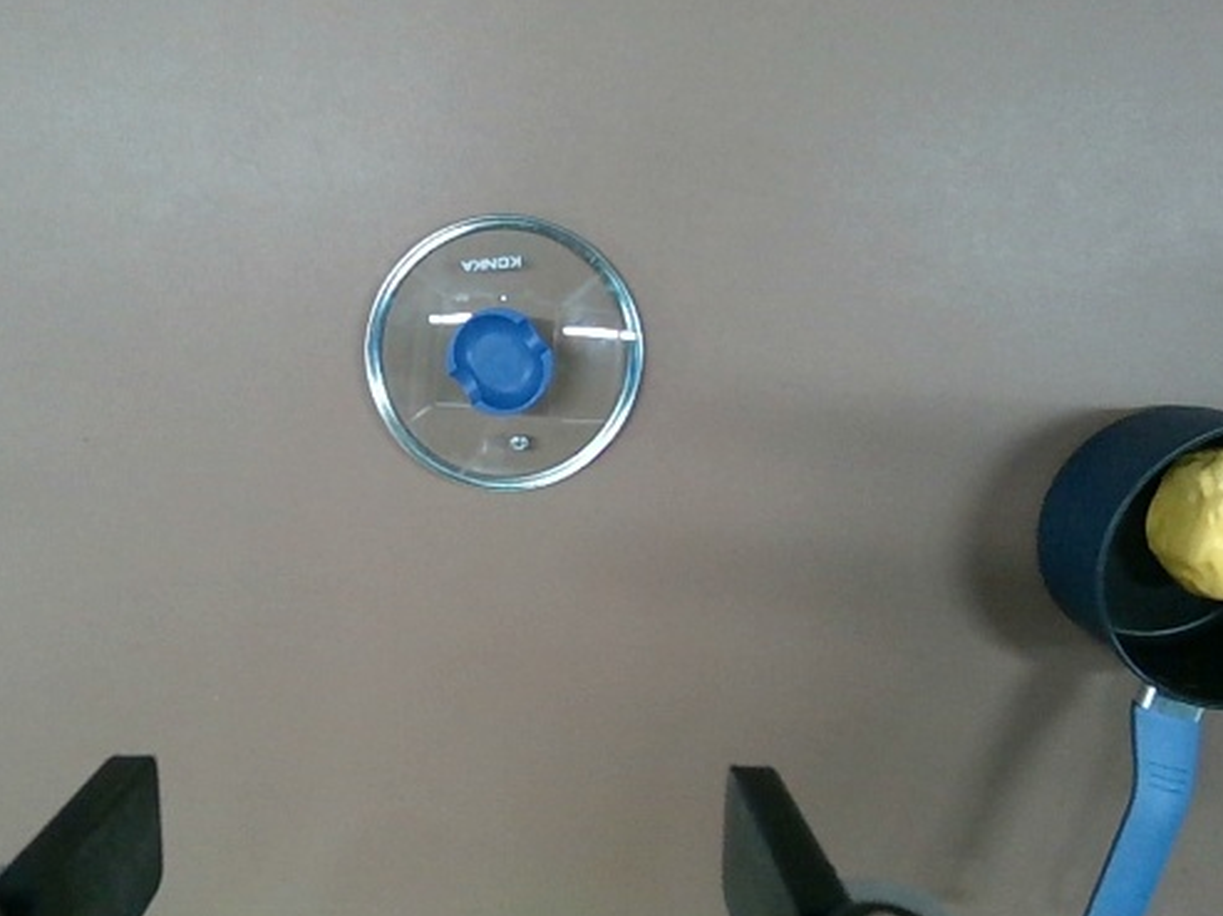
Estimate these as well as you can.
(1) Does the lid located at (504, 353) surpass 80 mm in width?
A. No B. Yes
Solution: B.
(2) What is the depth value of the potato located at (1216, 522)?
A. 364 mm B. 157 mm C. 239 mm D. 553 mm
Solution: D.
